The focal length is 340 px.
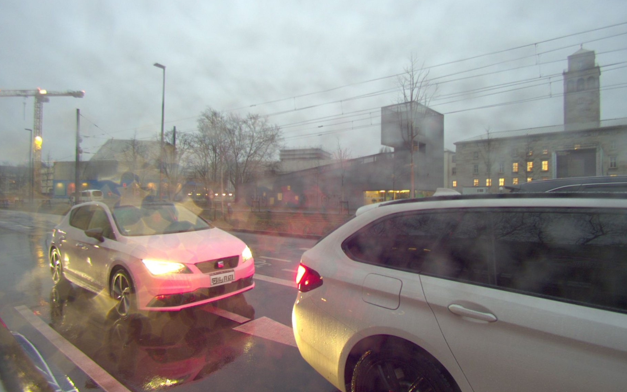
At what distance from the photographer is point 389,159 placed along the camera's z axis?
44318 millimetres

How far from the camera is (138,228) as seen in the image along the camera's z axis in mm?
6691

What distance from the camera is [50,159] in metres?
36.2

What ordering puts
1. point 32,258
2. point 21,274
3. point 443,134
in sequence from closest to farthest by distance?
point 21,274 → point 32,258 → point 443,134

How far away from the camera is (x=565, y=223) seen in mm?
1657

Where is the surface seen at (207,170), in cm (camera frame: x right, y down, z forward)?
(-2040, -476, 6601)

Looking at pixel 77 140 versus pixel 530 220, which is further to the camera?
pixel 77 140

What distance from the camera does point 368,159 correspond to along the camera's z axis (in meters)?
46.6

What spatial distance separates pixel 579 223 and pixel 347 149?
24696 mm

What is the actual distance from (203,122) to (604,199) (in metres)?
82.2

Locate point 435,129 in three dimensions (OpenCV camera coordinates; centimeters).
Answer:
(1689, -896, 4708)

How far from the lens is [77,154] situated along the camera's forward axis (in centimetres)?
3338

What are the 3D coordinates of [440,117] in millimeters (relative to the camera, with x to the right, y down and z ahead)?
(17972, -10780, 48309)

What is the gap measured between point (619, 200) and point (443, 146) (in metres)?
50.9

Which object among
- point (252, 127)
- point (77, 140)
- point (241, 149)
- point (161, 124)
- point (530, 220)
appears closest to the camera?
point (530, 220)

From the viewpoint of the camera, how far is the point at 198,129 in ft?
213

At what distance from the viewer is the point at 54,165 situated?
36306 mm

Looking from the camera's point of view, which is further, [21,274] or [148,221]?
[21,274]

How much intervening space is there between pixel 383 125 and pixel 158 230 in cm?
4203

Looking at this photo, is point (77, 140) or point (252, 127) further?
point (252, 127)

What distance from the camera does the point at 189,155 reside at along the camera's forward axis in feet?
246

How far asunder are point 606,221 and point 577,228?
12cm

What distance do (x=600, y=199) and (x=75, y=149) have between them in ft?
132
